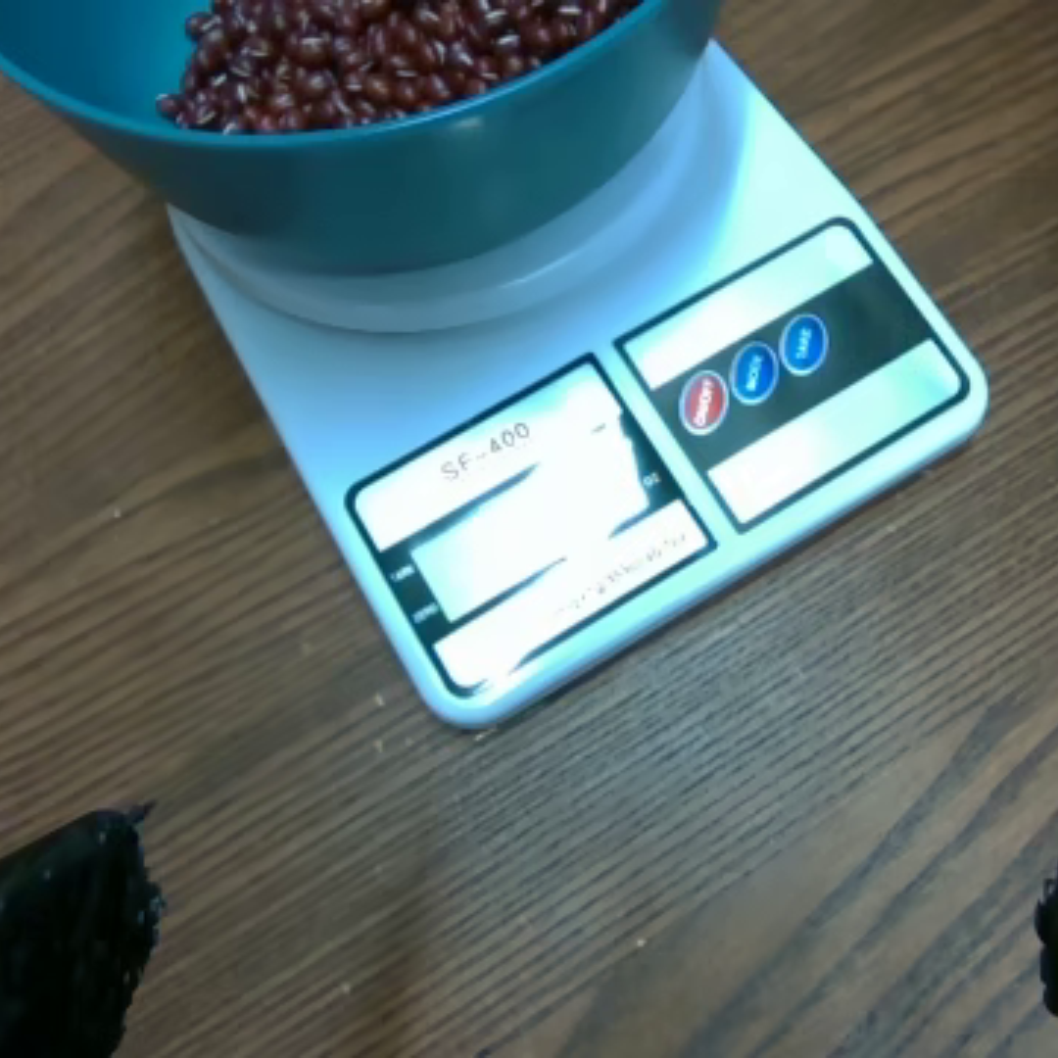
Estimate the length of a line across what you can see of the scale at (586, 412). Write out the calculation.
Actual size ≈ 15.1 cm
Edges: (306, 484), (838, 184)
Size in pixels = √((838 - 306)² + (484 - 184)²) = 611 px
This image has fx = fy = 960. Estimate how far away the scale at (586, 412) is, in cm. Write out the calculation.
Distance from the camera = focal length · actual size / size in pixels = 960 · 15.1 / 611 = 23.7 cm
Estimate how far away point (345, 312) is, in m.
0.225
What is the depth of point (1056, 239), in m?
0.257
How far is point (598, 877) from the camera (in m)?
0.208
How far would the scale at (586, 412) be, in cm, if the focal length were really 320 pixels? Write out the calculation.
Distance from the camera = focal length · actual size / size in pixels = 320 · 15.1 / 611 = 7.9 cm
